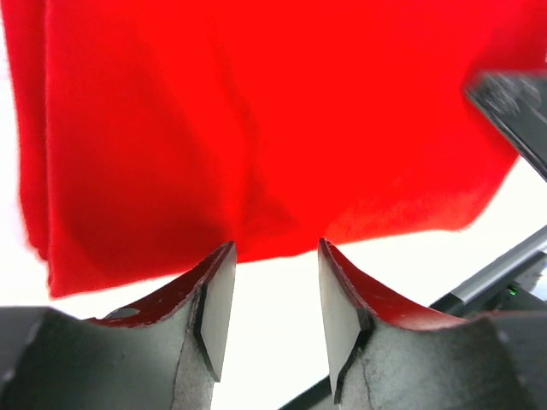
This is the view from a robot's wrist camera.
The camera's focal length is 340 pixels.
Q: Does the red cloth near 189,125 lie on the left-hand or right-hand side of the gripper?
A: Should be left.
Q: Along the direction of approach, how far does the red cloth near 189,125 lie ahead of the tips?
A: About 0.013 m, forward only.
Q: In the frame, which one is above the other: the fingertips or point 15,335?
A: In the frame, the fingertips are above point 15,335.
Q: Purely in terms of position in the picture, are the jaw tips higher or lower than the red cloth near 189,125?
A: In the picture, the jaw tips appear lower than the red cloth near 189,125.
